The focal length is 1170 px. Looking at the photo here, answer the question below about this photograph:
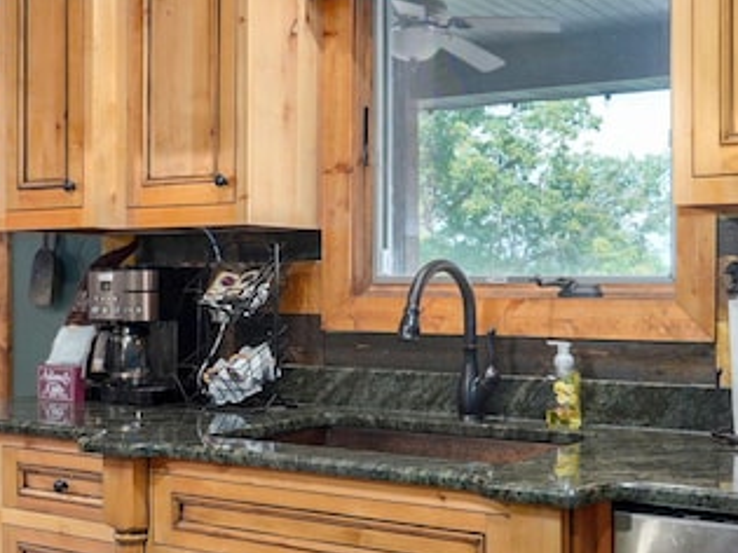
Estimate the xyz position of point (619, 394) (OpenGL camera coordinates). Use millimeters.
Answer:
(564, -266, -2604)

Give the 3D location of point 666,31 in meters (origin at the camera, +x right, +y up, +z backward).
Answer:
(0.69, 0.56, -2.67)

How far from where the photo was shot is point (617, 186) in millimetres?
2759

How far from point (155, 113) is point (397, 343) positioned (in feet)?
2.81

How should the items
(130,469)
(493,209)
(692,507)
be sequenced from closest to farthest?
(692,507)
(130,469)
(493,209)

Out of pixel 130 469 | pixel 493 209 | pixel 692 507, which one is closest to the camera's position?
pixel 692 507

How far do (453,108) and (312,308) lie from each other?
2.11ft

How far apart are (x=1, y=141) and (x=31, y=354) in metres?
0.82

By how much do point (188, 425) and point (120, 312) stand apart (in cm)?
55

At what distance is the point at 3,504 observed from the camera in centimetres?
284

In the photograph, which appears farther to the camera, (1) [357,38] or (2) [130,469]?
(1) [357,38]

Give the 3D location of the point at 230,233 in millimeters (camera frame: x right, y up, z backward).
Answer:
(-382, 120, -3272)

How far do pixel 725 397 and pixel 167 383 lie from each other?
1498 millimetres

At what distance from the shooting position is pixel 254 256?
10.6 feet

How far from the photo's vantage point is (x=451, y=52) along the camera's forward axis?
9.99 feet

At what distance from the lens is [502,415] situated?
9.07 feet

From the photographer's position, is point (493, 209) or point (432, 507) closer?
point (432, 507)

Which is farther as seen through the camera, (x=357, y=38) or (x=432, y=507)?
(x=357, y=38)

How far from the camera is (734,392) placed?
2.34 meters

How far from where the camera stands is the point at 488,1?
2.99 meters

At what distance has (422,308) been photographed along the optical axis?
2899mm

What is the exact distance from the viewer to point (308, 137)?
3.05 metres

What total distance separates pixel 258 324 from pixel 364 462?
42.6 inches
